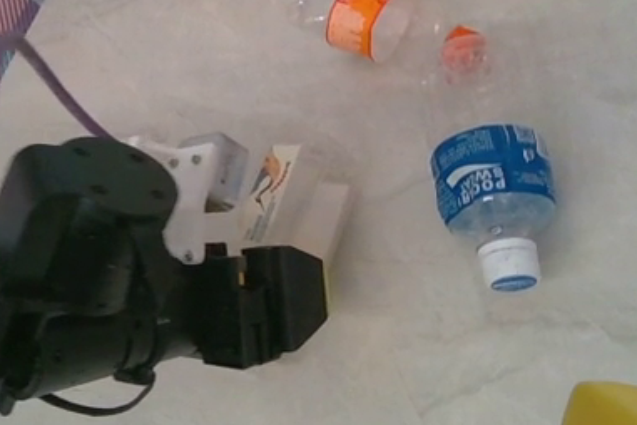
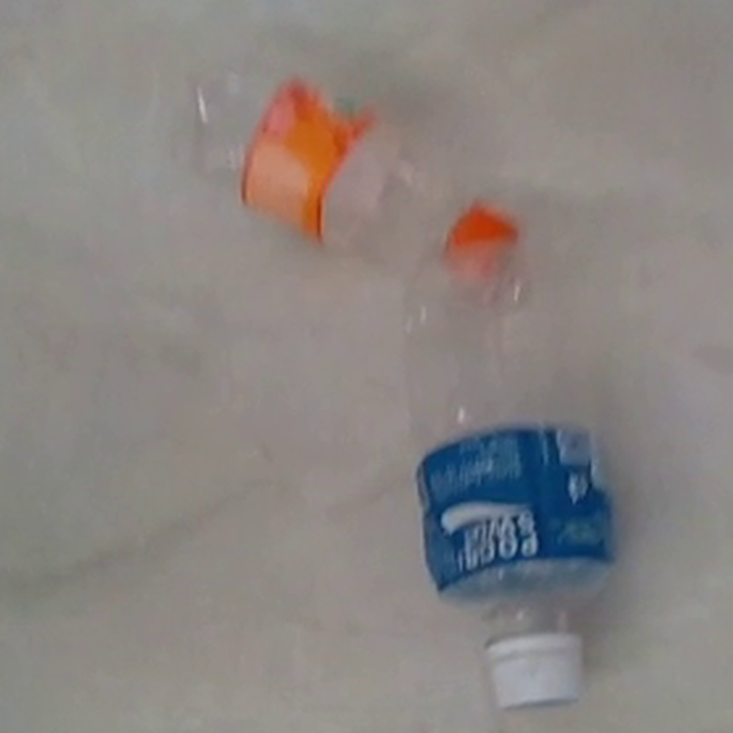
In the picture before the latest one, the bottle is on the right.
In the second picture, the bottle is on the right.
